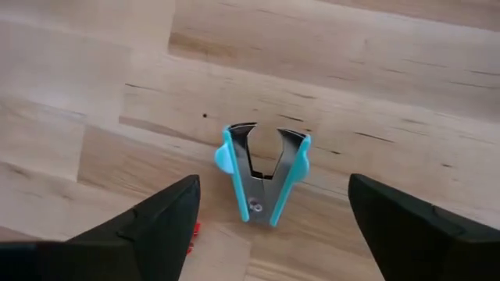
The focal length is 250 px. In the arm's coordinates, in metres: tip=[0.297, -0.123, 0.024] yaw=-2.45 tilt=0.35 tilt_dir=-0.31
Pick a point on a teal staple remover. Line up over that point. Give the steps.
Teal staple remover: at (262, 190)
Where the gripper would land: (282, 175)
Gap right in the picture ≈ -0.010 m
Gap up in the picture ≈ -0.009 m
Picture right, in the arm's axes = (cos(yaw), sin(yaw)) = (cos(-2.45), sin(-2.45)) = (-0.770, -0.638)
Picture up, in the arm's axes = (-sin(yaw), cos(yaw)) = (0.638, -0.770)
Move = gap right * picture right + gap up * picture up = -0.010 * (-0.770, -0.638) + (-0.009) * (0.638, -0.770) = (0.002, 0.013) m
Goal = tip + move = (0.297, -0.123) + (0.002, 0.013) = (0.299, -0.110) m
Length of the move = sqrt(0.002^2 + 0.013^2) = 0.013 m
Already lined up (within 0.02 m)? 0.013 < 0.02, so yes
